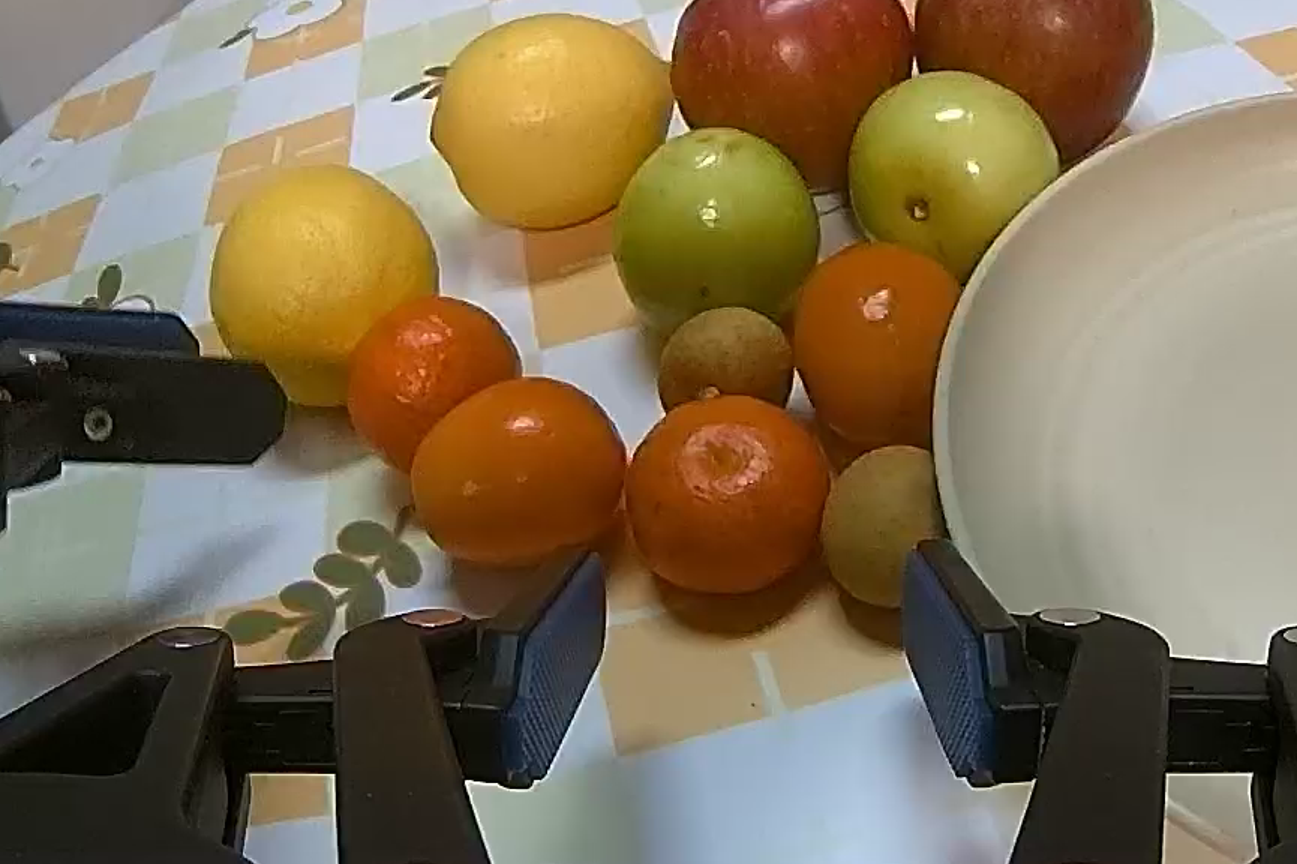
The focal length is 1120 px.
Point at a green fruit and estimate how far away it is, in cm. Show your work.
Location: (715, 221)
Opposite edges: (615, 236), (816, 216)
Size in the image = sqrt((816 - 615)**2 + (236 - 216)**2) = 202 px
True size ~ 4.5 cm
Distance = focal length * true size / size in the image = 1120 * 4.5 / 202 = 25.0 cm
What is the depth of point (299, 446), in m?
0.257
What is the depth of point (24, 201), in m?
0.397
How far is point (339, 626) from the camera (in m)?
0.213
